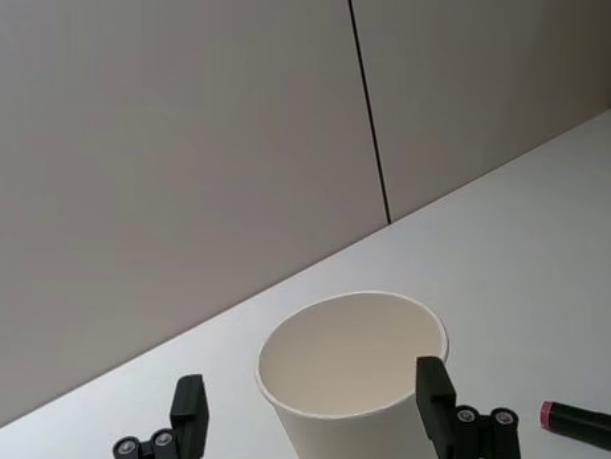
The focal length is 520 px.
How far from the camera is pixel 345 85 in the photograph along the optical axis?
50.2 cm

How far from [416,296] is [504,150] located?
0.983 feet

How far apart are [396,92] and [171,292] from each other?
0.301m

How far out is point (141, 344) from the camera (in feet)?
1.486

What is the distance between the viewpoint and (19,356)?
15.56 inches

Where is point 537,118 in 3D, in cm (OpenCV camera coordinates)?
(30.0, -14.4, 67.9)

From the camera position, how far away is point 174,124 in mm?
419

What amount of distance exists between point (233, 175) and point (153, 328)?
0.151 meters

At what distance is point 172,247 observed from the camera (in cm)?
44.6

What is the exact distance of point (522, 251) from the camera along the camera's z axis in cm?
48.5

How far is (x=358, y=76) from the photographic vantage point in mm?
507

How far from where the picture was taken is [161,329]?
46.0 cm

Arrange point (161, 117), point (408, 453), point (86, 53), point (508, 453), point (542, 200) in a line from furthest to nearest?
point (542, 200) → point (161, 117) → point (86, 53) → point (408, 453) → point (508, 453)

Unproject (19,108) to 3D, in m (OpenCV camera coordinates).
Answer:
(-0.200, -0.085, 0.354)

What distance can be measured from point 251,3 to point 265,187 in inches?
6.29

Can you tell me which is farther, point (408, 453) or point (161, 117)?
point (161, 117)

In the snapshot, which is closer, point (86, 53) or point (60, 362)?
point (86, 53)

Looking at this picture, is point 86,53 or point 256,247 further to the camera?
point 256,247

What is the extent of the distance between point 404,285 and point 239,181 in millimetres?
175

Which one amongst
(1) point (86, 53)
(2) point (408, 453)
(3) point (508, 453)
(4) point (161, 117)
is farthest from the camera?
(4) point (161, 117)

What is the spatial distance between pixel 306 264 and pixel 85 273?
0.704ft

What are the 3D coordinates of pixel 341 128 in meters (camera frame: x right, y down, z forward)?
(0.035, -0.100, 0.512)

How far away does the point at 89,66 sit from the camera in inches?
14.70
